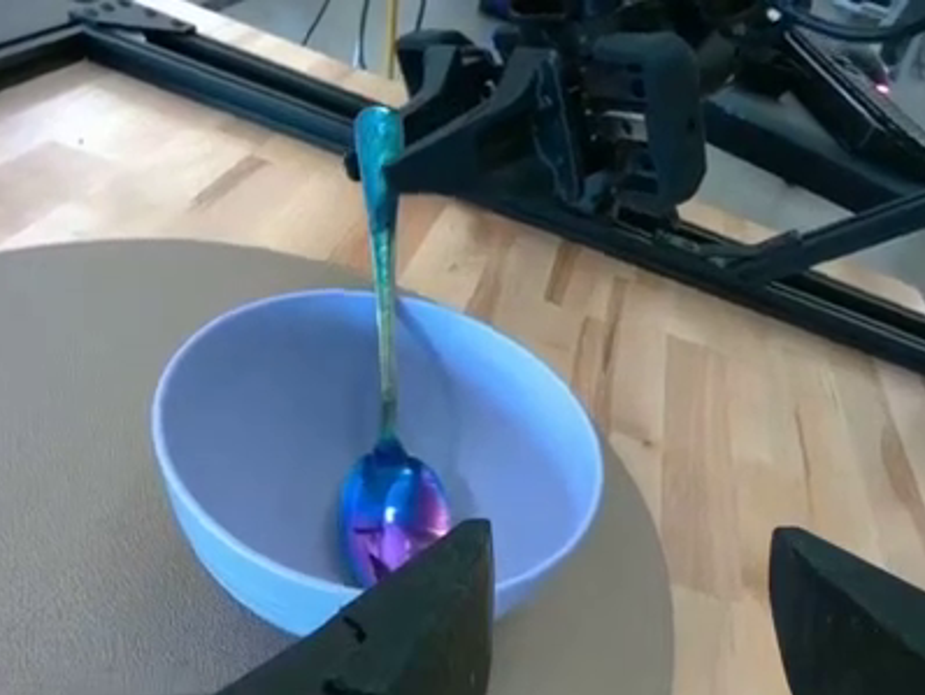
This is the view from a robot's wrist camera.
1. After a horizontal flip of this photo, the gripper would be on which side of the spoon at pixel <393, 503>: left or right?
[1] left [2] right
1
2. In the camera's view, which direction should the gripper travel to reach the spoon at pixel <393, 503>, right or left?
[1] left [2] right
1
